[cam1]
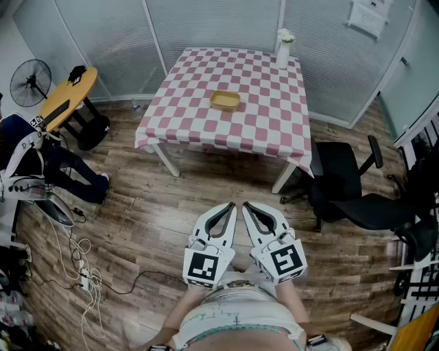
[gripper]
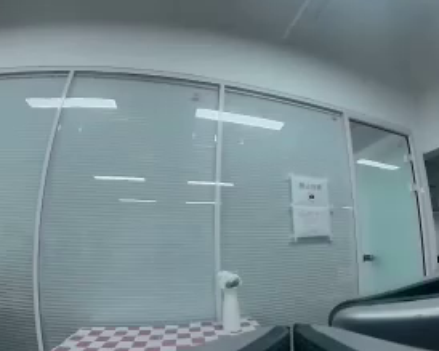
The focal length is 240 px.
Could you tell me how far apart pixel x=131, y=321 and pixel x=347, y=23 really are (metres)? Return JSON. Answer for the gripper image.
{"estimate_m": 3.28}
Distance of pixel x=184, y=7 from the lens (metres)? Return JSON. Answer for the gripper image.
{"estimate_m": 2.03}
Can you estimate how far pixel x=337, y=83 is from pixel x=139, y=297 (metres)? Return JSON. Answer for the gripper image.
{"estimate_m": 2.36}
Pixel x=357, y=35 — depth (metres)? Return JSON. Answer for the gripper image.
{"estimate_m": 2.26}
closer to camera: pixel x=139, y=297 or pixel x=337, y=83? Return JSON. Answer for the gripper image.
{"estimate": "pixel x=139, y=297"}
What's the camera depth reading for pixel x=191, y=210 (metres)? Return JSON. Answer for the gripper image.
{"estimate_m": 1.53}
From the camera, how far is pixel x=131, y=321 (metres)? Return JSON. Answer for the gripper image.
{"estimate_m": 1.28}
